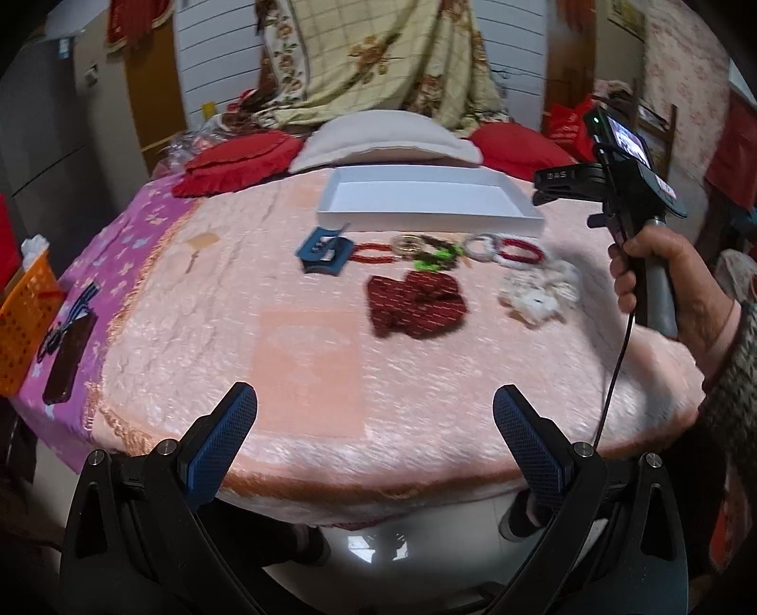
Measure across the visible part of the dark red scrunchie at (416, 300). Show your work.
Actual span ≈ 9.0 cm
Edge pixels: (369, 311), (463, 298)
Span in the image = √((463 − 369)² + (311 − 298)²) = 95 px
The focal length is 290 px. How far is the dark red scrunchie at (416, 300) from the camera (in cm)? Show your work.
Depth = focal length × actual span ÷ span in the image = 290 × 9.0 ÷ 95 = 27.5 cm
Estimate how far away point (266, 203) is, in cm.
49.2
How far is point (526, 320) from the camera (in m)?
0.270
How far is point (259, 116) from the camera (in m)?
0.872
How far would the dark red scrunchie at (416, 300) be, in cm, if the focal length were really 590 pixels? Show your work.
Depth = focal length × actual span ÷ span in the image = 590 × 9.0 ÷ 95 = 55.9 cm
